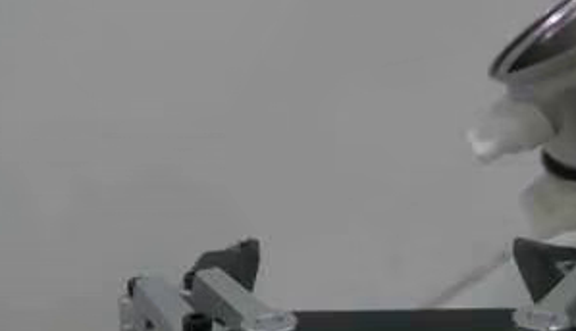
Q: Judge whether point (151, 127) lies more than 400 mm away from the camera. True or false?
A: true
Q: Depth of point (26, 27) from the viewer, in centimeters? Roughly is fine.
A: 71 cm or so.
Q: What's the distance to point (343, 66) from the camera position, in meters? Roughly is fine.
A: 0.68 m, roughly.
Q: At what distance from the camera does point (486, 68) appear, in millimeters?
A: About 663 mm from the camera.
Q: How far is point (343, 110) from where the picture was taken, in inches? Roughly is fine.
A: I'd estimate 27 in.
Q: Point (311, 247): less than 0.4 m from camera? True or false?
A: false
